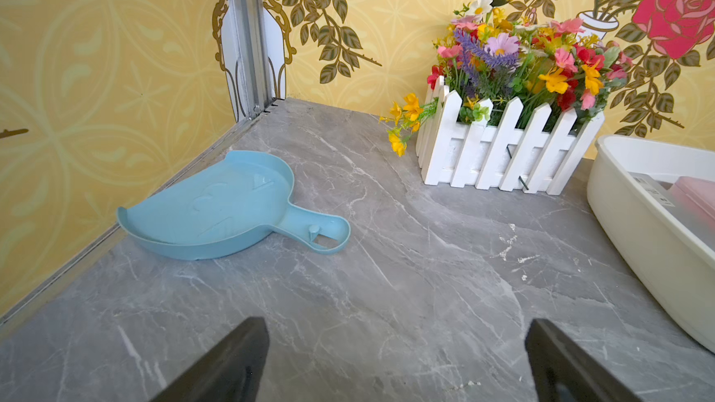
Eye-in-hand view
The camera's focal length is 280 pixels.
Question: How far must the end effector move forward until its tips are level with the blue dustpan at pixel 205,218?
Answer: 15.7 cm

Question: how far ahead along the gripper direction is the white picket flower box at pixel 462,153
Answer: 25.4 cm

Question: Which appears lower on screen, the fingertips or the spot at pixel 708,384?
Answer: the spot at pixel 708,384

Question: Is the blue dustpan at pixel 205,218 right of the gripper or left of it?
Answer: left

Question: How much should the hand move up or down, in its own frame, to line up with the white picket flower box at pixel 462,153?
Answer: down 4.0 cm

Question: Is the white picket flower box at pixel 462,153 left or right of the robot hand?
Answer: right

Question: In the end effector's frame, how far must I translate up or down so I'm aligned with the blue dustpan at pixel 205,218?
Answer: down 6.4 cm

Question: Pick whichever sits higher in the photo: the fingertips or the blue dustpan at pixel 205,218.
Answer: the blue dustpan at pixel 205,218

